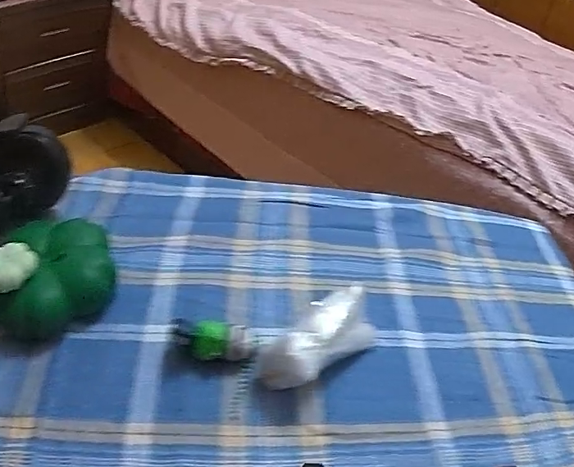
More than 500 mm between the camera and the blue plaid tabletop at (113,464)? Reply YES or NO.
NO
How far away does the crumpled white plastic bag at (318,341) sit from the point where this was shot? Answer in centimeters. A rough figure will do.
25 cm, roughly.
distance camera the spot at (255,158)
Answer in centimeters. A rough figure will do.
I'd estimate 119 cm.
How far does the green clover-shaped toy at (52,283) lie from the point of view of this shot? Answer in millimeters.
It's 266 mm away.
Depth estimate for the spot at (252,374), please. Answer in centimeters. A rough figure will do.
Depth: 26 cm.
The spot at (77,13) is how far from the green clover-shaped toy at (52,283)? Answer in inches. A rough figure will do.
They're about 62 in apart.
